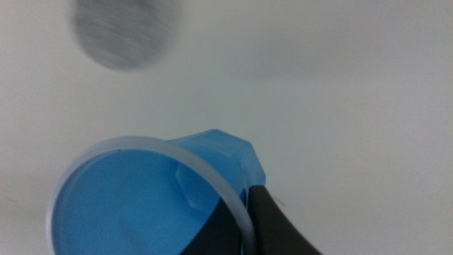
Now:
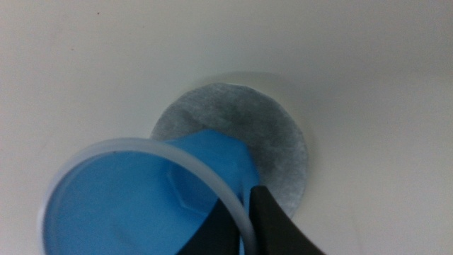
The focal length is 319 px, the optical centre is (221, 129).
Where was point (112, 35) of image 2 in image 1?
out of view
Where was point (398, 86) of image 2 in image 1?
out of view
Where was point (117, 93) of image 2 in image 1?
out of view
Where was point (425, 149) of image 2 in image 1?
out of view
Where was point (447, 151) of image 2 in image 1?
out of view
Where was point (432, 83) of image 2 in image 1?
out of view
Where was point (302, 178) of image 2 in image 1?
[181, 18]
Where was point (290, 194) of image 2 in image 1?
[175, 30]
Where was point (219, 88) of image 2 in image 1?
out of view
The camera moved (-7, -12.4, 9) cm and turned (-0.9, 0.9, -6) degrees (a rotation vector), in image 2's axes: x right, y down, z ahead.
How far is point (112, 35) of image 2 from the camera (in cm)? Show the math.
Match in image 1: out of view, so can't triangulate
Estimated depth ≈ 19.2 cm
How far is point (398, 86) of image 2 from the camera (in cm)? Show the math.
Match in image 1: out of view, so can't triangulate
Estimated depth ≈ 16.3 cm
